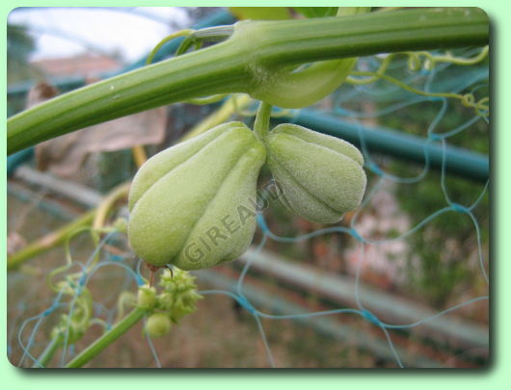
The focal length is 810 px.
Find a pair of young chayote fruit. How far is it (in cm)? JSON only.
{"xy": [223, 190], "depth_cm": 22.6}
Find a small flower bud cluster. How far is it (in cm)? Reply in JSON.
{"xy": [169, 301], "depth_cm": 28.8}
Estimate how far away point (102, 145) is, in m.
0.396
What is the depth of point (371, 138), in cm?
40.8
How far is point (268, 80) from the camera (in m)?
0.225
